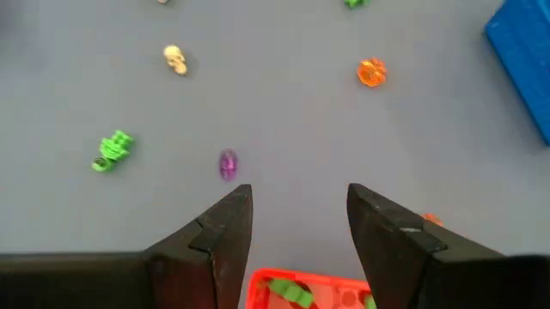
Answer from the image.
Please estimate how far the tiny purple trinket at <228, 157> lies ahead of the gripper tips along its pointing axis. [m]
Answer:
0.116 metres in the pointing direction.
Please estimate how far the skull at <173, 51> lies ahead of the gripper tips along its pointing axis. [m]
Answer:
0.155 metres in the pointing direction.
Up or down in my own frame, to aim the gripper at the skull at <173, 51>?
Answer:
In the gripper frame, the vertical direction toward the skull at <173, 51> is up.
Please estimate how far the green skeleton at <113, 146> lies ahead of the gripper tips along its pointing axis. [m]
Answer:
0.112 metres in the pointing direction.
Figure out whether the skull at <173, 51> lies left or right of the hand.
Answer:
Confirmed: left.
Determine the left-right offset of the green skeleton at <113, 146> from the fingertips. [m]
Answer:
Should be 0.138 metres to the left.
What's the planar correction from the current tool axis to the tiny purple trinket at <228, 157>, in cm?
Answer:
Shift 4.9 centimetres to the left and 2.7 centimetres down.
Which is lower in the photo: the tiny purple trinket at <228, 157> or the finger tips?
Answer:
In the photo, the finger tips appear lower than the tiny purple trinket at <228, 157>.
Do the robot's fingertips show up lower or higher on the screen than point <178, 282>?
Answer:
In the frame, the robot's fingertips appear higher than point <178, 282>.
